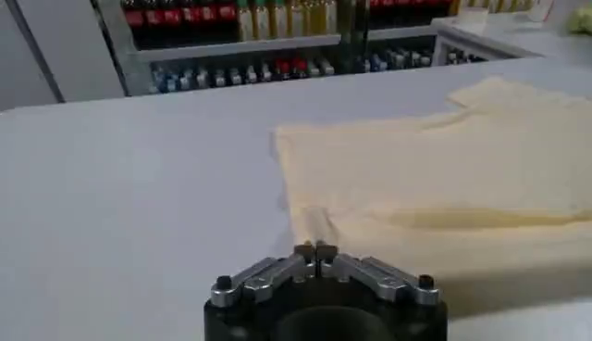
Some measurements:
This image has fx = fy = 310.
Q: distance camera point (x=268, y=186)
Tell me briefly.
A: Estimated at 35.7 cm.
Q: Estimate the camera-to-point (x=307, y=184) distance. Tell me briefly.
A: It's roughly 35.0 cm from the lens.
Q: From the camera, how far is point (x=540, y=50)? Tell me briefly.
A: Looks like 79.2 cm.
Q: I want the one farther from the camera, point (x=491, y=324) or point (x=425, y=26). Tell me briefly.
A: Point (x=425, y=26) is further.
